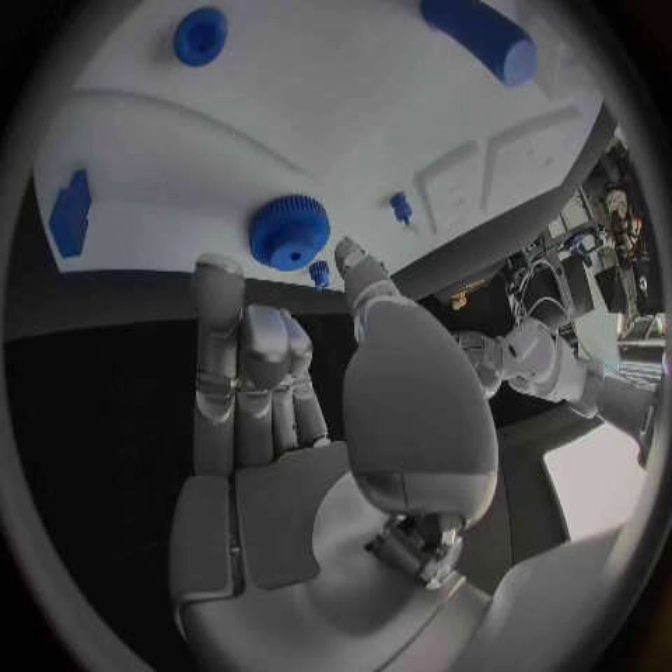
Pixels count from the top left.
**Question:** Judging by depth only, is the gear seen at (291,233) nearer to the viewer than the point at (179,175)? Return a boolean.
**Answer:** false

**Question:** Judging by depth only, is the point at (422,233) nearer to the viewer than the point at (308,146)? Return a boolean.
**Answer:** false

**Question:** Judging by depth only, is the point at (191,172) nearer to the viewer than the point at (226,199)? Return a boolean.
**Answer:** true

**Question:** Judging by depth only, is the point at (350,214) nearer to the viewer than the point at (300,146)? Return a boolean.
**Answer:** false

